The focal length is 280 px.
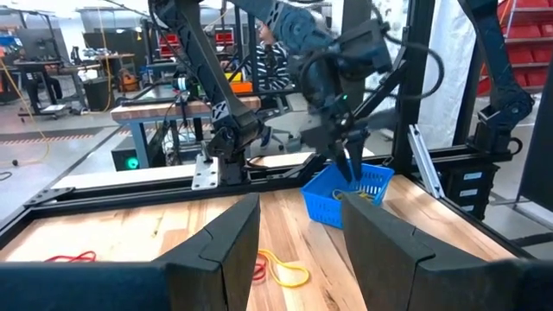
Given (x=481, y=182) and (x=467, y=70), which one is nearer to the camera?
(x=481, y=182)

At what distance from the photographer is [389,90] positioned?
53.5cm

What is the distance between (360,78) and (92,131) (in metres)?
4.609

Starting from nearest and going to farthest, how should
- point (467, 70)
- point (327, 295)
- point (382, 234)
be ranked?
point (382, 234) → point (327, 295) → point (467, 70)

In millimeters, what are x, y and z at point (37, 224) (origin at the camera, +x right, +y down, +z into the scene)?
(-422, 116, 485)

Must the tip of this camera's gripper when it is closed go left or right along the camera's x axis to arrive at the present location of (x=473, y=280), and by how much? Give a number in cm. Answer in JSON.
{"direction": "right", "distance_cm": 2.1}

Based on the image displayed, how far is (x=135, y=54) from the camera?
502.2cm

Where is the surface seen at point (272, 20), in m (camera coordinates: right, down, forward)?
(-0.009, -0.207, 0.419)

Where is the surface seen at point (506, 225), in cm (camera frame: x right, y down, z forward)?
(144.3, 43.0, 174.9)

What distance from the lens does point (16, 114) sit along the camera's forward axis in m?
4.940

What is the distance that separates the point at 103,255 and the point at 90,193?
0.661 ft

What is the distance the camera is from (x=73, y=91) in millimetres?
5067

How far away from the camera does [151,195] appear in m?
0.530

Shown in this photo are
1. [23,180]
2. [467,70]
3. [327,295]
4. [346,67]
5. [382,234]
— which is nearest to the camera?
[382,234]

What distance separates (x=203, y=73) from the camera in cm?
50.8

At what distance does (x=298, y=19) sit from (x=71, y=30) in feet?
19.953

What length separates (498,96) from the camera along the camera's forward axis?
59.3 centimetres

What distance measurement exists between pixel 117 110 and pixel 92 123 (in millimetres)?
3706

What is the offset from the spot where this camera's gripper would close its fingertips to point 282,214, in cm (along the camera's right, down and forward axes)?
(-0.4, 8.0, 37.8)

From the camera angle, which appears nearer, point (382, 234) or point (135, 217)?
point (382, 234)

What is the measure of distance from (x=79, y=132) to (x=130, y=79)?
1602 millimetres

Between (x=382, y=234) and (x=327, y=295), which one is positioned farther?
(x=327, y=295)

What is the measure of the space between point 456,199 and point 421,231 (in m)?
0.687

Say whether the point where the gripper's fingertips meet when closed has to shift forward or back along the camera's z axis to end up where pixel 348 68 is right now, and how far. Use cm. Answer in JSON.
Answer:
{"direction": "forward", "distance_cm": 29.3}

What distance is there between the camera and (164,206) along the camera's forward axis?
526 millimetres

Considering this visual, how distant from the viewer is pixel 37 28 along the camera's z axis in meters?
4.618

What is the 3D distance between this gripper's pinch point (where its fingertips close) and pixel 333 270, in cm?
29.0
